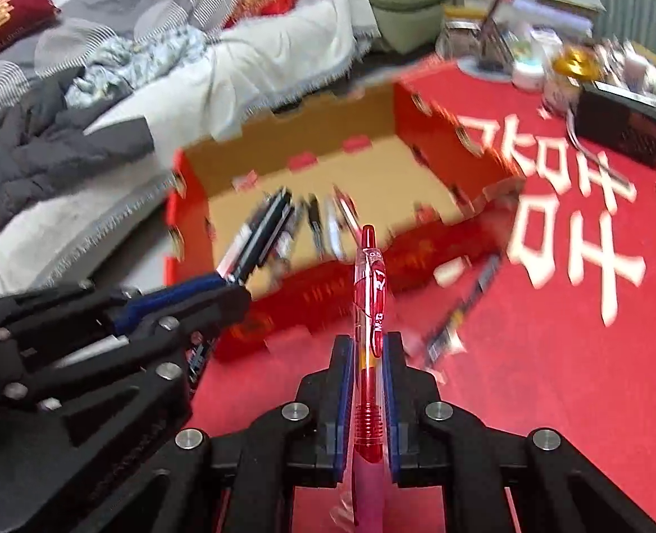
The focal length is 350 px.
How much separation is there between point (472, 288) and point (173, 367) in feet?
0.851

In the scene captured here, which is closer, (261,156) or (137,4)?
(261,156)

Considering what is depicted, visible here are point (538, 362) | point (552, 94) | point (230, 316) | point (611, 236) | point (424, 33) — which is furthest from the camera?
point (424, 33)

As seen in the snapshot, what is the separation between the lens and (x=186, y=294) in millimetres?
140

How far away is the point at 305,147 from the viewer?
430 mm

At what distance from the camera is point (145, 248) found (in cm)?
108.3

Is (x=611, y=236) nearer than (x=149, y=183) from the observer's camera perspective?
Yes

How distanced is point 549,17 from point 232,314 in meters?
0.801

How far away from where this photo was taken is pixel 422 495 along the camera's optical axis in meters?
0.193

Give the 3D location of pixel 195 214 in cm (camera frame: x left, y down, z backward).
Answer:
(14.5, -5.4, -35.5)

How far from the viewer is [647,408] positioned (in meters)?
0.173

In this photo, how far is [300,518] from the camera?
0.198 metres

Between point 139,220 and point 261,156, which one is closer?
point 261,156

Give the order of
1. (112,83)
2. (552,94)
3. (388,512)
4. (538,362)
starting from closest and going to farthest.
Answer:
(388,512), (538,362), (552,94), (112,83)

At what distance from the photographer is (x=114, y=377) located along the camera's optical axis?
0.086 m

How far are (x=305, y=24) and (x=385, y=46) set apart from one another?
58.7 centimetres

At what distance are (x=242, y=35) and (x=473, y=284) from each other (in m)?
1.215

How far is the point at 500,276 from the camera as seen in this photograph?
0.286 metres

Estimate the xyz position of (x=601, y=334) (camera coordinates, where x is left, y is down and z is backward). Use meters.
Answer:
(-0.232, 0.062, -0.226)

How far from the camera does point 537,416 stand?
205 millimetres

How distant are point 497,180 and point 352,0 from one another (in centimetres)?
146.6

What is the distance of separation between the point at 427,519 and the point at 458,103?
0.563 metres

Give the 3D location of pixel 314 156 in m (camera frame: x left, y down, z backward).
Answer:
(0.019, -0.145, -0.442)
